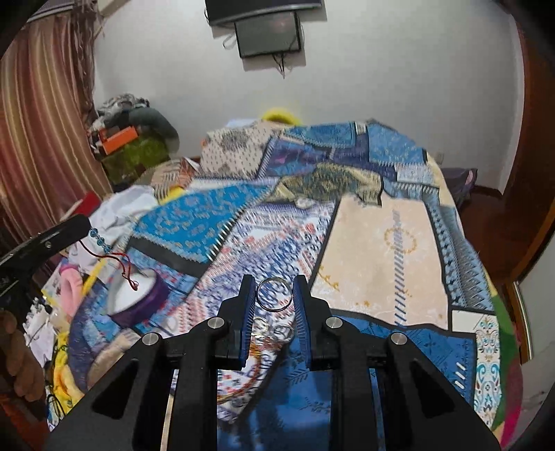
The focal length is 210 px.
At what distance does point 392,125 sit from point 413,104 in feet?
0.76

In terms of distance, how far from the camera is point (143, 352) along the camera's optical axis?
0.06m

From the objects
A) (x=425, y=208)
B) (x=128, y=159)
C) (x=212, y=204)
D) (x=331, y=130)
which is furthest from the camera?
(x=128, y=159)

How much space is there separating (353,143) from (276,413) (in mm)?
747

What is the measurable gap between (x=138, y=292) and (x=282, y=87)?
1.42 meters

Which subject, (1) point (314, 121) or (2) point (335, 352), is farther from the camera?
(1) point (314, 121)

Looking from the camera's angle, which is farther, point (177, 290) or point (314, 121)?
point (314, 121)

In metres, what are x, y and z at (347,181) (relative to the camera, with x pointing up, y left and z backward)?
(0.107, -0.173, -0.450)

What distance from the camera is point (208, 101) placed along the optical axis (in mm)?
1347

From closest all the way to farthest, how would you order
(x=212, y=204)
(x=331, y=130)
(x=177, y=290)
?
1. (x=177, y=290)
2. (x=212, y=204)
3. (x=331, y=130)

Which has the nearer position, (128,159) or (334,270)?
(334,270)

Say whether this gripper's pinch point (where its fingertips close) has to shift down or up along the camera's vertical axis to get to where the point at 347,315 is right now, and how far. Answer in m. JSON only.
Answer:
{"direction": "down", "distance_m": 0.044}

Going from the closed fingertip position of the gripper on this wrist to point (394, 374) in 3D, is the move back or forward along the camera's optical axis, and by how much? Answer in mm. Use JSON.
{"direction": "back", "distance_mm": 78}

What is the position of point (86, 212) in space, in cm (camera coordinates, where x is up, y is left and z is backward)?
(10.0, 105.1, -88.7)

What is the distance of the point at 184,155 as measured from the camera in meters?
1.72

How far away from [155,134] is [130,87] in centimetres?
59.1

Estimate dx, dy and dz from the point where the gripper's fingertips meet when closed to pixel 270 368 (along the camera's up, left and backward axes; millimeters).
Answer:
(-76, 1, -19)

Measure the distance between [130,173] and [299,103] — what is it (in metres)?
1.34

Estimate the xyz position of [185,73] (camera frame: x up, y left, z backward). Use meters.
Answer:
(1.168, 0.633, -1.197)

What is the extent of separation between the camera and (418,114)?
41.28 inches

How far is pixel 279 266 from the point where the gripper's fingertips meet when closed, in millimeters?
107

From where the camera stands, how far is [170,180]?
1.00 metres

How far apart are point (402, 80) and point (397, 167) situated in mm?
999

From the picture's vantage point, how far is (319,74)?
1079mm

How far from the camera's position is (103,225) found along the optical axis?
0.66m

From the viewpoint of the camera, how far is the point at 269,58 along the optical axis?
1.07 m

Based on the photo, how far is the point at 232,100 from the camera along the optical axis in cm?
132.1
